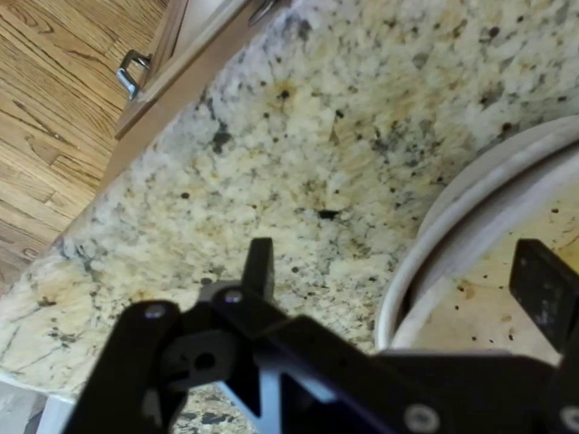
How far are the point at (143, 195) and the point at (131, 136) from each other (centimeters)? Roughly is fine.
16 cm
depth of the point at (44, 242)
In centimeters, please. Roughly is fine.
137 cm
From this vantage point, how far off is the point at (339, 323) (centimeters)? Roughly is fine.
29 cm
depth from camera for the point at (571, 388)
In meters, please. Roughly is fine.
0.07 m
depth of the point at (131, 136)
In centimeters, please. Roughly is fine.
35 cm
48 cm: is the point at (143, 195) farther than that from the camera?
No
